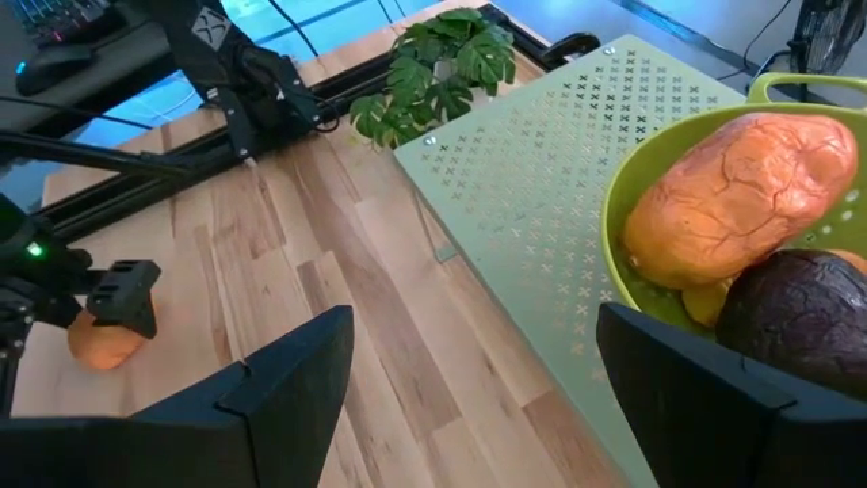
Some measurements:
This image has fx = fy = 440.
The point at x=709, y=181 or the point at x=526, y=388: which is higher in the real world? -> point at x=709, y=181
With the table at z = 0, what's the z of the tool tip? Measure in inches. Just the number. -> 10.9
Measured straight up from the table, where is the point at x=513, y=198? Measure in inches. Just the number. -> 6.0
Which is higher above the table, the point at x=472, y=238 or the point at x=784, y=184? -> point at x=784, y=184
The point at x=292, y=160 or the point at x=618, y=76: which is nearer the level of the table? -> point at x=292, y=160
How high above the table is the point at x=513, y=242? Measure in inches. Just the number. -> 6.0
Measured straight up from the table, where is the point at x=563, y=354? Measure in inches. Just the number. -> 6.0
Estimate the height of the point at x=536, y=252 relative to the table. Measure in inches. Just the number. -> 6.0
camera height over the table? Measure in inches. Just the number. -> 14.8
